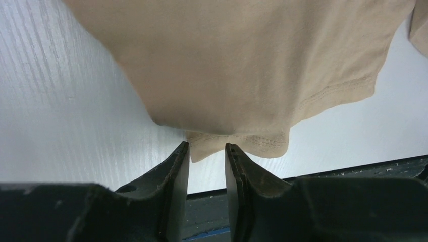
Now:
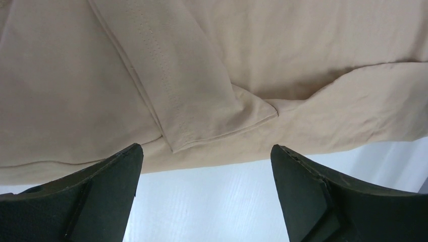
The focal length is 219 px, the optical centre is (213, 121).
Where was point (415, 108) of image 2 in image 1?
out of view
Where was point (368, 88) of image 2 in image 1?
out of view
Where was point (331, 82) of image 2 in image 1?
out of view
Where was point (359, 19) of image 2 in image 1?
out of view
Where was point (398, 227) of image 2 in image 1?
on the gripper
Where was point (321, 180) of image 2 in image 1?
on the gripper
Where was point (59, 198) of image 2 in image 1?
on the gripper
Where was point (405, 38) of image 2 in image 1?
out of view
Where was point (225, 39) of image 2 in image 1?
out of view
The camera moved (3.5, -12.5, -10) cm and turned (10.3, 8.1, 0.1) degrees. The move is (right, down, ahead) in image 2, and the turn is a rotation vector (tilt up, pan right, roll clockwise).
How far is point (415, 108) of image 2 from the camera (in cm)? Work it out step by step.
Match in image 1: out of view, so can't triangulate
Depth by eye ≈ 38.0 cm
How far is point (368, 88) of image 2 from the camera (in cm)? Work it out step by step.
Match in image 1: out of view, so can't triangulate
Depth by eye ≈ 29.5 cm
